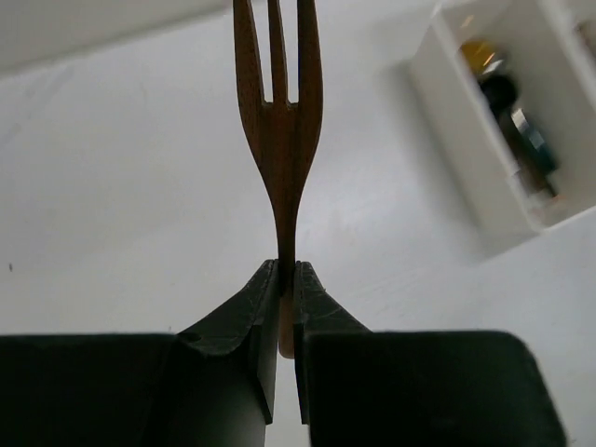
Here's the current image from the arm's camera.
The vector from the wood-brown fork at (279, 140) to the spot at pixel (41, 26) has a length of 412 mm.
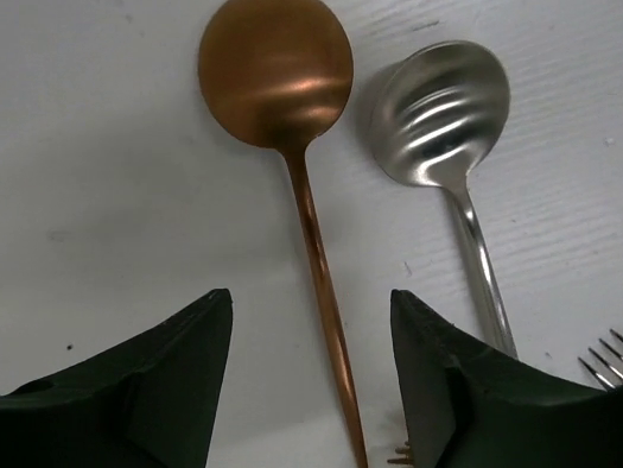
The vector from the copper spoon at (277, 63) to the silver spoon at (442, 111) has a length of 53 mm.
